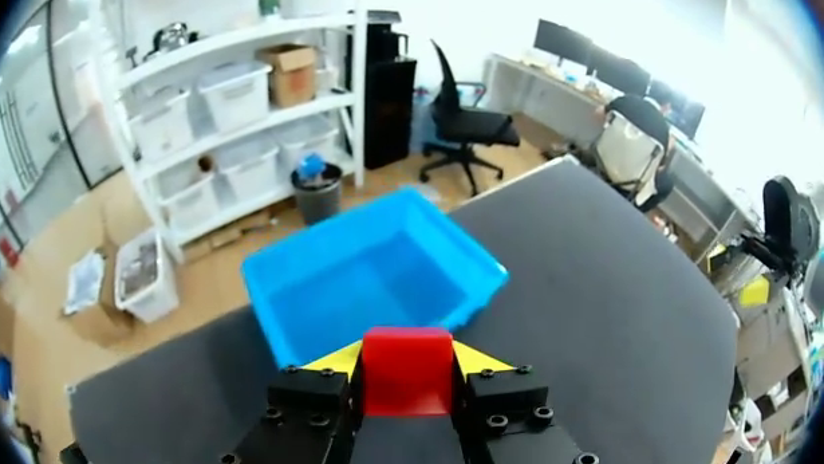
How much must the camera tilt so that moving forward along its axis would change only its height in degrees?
~45°

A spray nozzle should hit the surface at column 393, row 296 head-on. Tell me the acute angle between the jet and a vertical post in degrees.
~1°

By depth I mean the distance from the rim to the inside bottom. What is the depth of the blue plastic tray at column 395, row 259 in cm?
~6.9 centimeters

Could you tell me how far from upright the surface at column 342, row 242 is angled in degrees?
~5°

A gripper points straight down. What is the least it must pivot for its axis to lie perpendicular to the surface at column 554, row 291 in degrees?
~0°

